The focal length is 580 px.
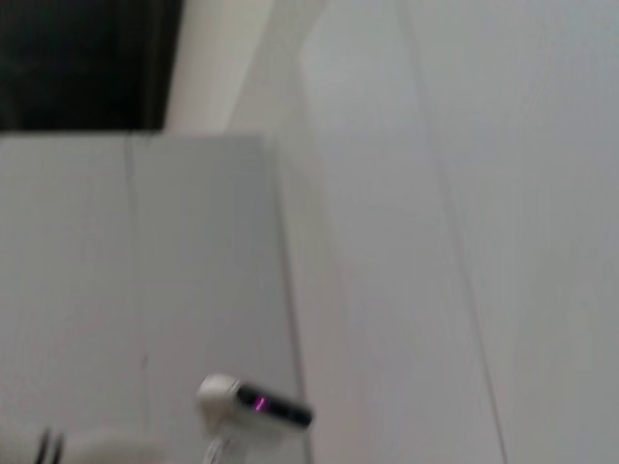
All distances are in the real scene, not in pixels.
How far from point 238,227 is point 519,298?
0.916m

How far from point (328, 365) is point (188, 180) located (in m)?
0.572

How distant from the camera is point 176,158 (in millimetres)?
1443

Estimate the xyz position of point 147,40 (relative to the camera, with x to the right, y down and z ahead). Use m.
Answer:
(-0.859, -0.994, 3.018)

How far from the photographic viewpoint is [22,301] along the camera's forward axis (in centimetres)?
128.6

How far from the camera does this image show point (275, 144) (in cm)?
146.7

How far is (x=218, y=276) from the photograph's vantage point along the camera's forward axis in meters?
1.400

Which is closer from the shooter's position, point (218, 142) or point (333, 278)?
point (333, 278)

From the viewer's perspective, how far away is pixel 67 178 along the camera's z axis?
136.3cm

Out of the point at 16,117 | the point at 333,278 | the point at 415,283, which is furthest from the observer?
the point at 16,117

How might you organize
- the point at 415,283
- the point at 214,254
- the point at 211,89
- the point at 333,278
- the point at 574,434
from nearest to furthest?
the point at 574,434 < the point at 415,283 < the point at 333,278 < the point at 214,254 < the point at 211,89

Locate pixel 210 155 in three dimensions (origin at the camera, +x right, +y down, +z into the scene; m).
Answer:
(-0.263, -0.198, 1.463)

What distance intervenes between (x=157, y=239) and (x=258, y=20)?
2.010 ft

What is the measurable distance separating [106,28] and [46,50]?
1.230 feet

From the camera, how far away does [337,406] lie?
1183 mm

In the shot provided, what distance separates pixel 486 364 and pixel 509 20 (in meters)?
0.377

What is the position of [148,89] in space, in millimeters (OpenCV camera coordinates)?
(-869, -754, 3064)

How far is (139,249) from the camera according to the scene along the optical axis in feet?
4.496

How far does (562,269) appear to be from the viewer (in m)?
0.560

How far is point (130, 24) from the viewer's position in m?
3.094

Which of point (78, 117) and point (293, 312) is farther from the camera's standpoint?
point (78, 117)

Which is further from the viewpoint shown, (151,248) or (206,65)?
(206,65)

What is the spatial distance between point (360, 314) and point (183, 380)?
0.535 m
